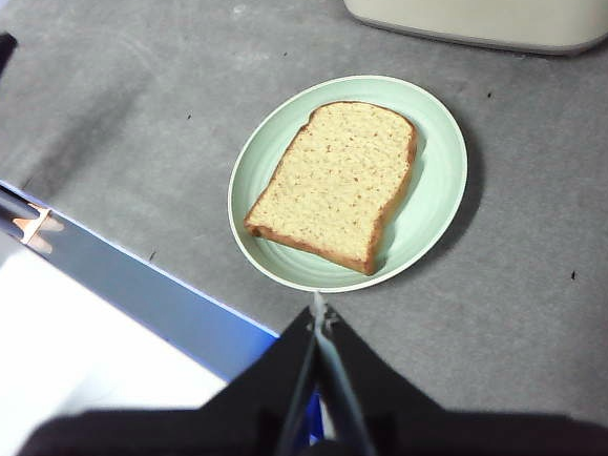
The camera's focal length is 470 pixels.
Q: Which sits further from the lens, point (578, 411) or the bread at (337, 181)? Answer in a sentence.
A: The bread at (337, 181) is further.
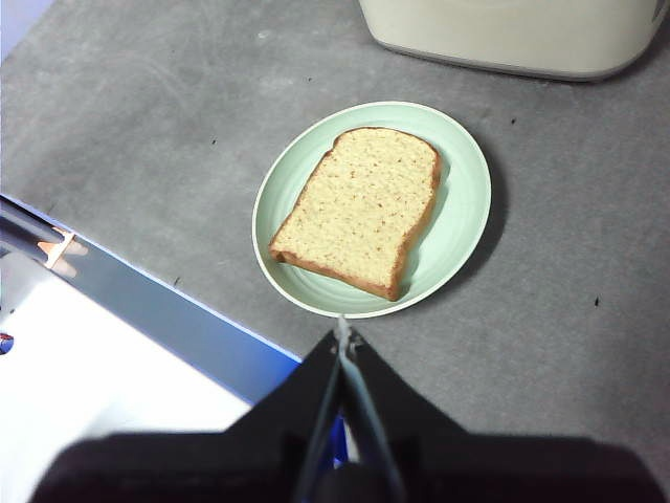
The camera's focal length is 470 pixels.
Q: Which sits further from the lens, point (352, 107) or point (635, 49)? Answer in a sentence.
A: Point (352, 107) is further.
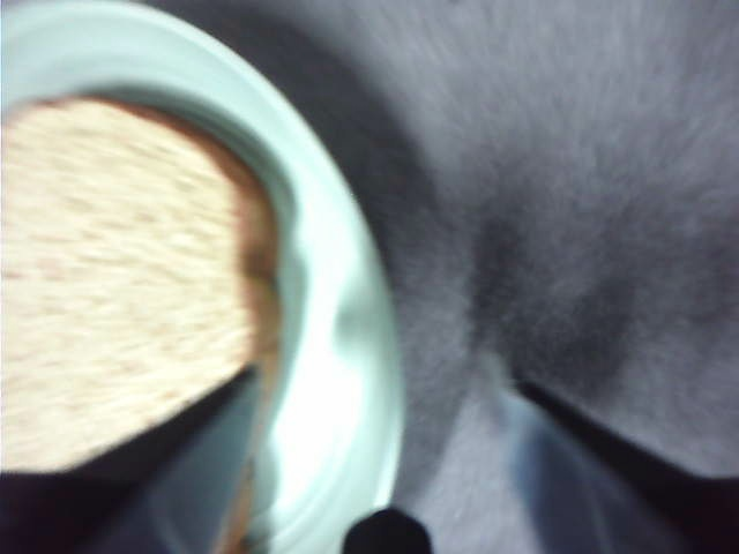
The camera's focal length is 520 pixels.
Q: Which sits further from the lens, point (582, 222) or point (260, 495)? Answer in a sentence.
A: Point (260, 495) is further.
